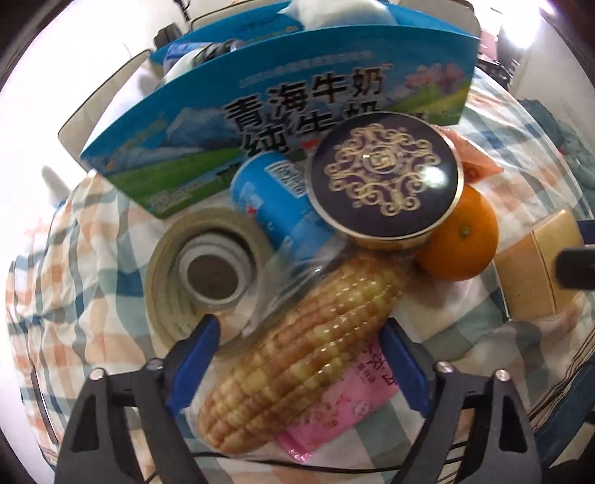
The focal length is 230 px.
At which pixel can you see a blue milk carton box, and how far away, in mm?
x=260, y=112, 127 mm
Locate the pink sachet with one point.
x=349, y=405
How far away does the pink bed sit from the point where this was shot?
Not in this picture
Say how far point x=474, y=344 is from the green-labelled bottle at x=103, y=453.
Not in view
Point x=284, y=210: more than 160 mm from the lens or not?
No
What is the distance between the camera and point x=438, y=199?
75 mm
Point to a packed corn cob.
x=301, y=354
